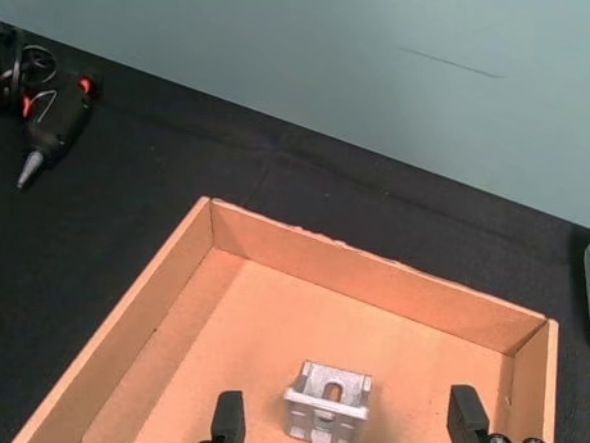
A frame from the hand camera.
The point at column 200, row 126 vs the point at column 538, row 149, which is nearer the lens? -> The point at column 200, row 126
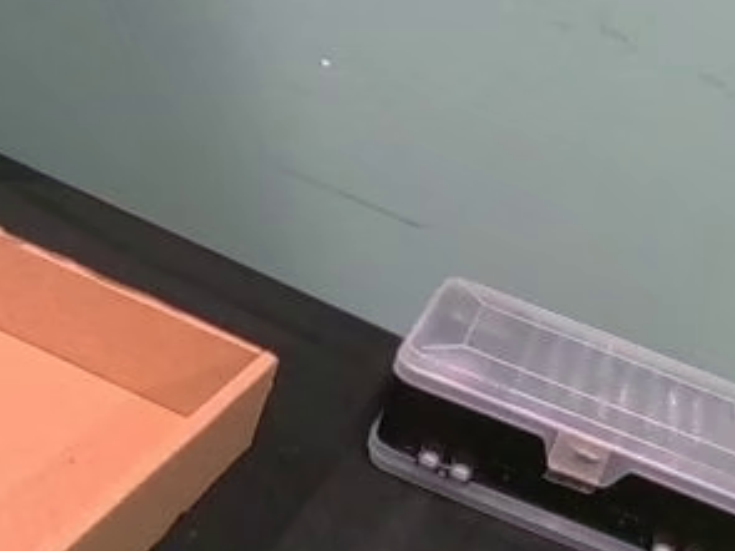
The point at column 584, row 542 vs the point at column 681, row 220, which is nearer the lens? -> The point at column 584, row 542
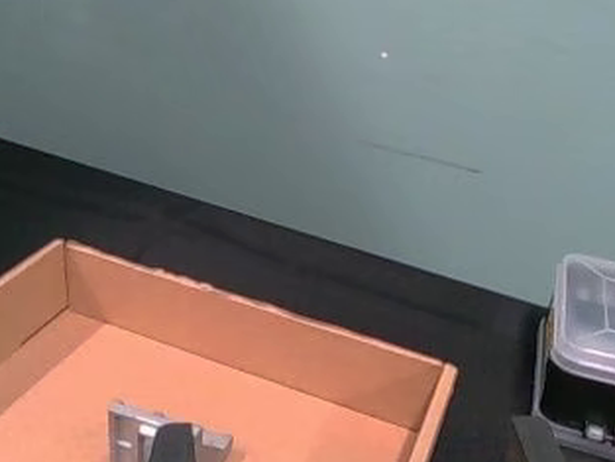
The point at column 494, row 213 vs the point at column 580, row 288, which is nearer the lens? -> The point at column 580, row 288
